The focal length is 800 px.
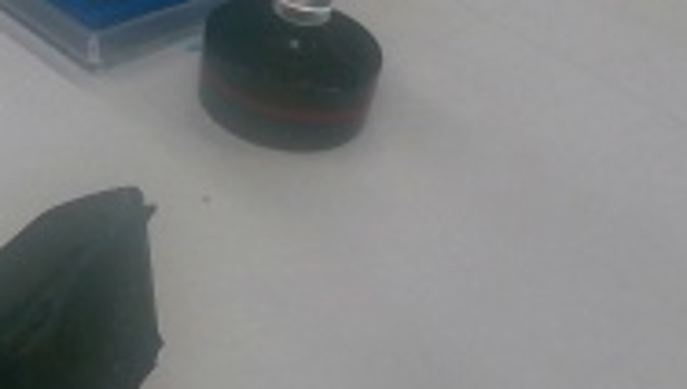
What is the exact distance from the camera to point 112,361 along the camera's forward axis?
83 mm

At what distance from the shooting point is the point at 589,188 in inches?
9.92

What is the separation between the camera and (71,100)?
0.23 metres

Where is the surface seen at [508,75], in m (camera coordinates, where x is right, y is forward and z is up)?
(0.062, 0.296, 0.044)

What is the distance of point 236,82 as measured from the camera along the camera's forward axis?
223mm

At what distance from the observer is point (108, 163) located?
21.2 cm

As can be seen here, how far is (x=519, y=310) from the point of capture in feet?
0.67

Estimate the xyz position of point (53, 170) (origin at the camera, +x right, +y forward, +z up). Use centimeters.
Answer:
(-7.2, 20.5, 0.6)

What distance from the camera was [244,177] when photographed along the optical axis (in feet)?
0.72

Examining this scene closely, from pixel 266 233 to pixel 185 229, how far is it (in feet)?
0.07

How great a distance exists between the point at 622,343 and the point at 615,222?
0.167 feet

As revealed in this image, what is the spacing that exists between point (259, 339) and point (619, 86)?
0.648ft

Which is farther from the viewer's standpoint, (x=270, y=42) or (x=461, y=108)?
(x=461, y=108)

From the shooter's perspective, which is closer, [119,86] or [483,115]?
[119,86]

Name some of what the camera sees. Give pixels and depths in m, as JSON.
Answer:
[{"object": "stamp", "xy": [295, 45], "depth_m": 0.225}]

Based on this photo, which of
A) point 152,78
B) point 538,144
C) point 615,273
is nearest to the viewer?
point 615,273

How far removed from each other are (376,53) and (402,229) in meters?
0.06

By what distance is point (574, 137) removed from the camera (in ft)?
0.90
